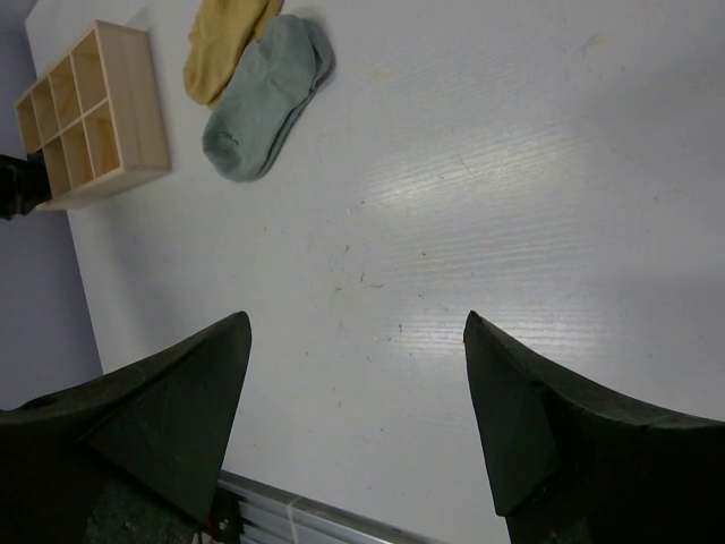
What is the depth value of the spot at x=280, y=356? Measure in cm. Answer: 45.2 centimetres
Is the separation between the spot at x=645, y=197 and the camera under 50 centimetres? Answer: yes
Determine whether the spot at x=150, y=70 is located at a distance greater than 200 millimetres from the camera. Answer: yes
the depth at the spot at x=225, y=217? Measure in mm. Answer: 468 millimetres
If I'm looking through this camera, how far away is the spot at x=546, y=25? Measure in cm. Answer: 25.4 centimetres
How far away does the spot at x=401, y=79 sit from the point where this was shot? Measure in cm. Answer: 31.6 centimetres
